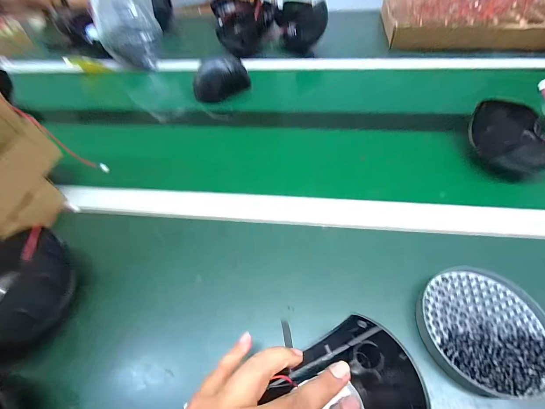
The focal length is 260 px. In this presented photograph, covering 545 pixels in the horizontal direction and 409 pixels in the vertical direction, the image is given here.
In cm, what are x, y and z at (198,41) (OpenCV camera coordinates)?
(-25.0, -55.2, 89.2)

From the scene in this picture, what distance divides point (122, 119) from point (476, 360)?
37.82 inches

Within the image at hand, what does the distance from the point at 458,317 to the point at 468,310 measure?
0.014 m

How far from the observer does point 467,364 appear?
0.773 feet

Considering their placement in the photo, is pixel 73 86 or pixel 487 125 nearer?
pixel 487 125

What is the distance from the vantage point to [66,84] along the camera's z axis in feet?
2.277

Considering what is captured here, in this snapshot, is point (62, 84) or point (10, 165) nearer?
point (10, 165)

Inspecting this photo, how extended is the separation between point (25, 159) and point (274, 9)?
70.4 centimetres

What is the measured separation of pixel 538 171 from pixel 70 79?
0.996 meters

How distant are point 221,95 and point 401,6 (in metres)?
0.564

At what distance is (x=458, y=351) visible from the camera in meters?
0.244

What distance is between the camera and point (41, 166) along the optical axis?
13.95 inches

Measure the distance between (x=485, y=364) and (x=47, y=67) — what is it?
3.030 feet

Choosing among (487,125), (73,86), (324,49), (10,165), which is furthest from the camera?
(324,49)

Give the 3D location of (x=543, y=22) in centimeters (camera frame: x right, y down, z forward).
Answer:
(60.2, -40.5, 58.7)

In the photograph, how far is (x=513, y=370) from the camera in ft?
0.760

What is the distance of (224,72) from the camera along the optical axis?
539mm

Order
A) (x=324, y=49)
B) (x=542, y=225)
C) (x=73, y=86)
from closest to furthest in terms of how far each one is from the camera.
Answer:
(x=542, y=225)
(x=73, y=86)
(x=324, y=49)

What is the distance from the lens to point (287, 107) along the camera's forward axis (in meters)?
0.804

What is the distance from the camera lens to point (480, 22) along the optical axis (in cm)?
59.8

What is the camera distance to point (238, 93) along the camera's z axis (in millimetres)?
587

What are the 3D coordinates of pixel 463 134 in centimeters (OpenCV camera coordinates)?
(29.6, -10.8, 40.9)
